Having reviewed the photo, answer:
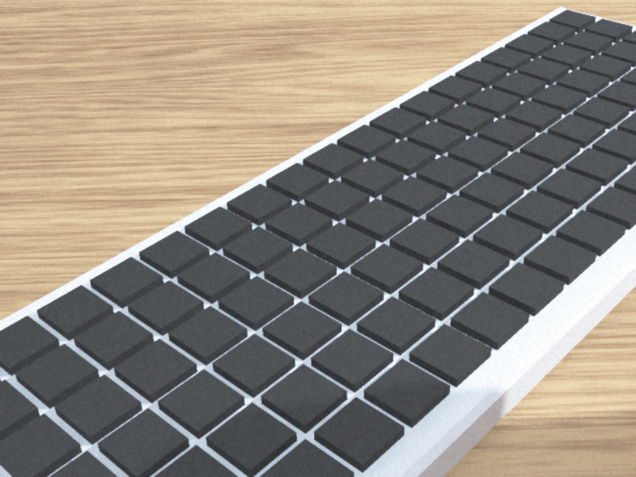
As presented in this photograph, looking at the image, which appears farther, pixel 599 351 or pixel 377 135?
pixel 377 135

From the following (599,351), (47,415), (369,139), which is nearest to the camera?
(47,415)

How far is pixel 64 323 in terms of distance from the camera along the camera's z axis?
0.862 ft

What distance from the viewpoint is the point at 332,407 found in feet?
0.766

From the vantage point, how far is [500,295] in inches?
10.53

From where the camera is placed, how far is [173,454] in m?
0.223

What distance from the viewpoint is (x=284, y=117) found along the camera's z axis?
1.307ft

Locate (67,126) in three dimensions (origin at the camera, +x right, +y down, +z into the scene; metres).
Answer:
(-0.111, -0.049, 0.400)

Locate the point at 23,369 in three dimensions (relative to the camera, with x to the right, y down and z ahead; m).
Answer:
(-0.081, 0.036, 0.248)

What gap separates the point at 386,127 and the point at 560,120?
0.068 m

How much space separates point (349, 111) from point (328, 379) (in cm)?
18.3

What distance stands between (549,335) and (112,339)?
0.123 m

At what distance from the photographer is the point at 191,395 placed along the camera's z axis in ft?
0.778

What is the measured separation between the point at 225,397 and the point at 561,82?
8.57 inches

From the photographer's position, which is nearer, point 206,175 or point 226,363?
point 226,363

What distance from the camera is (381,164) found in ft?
1.081

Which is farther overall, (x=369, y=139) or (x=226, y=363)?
(x=369, y=139)

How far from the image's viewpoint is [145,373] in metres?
0.244

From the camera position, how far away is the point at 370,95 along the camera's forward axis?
1.354 ft

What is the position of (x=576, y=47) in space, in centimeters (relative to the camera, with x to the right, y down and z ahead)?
(11.7, -8.6, 40.9)

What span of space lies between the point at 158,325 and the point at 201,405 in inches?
1.42

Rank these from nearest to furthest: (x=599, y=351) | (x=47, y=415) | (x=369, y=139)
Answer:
(x=47, y=415) < (x=599, y=351) < (x=369, y=139)

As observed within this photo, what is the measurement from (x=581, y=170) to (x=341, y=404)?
13.9 centimetres
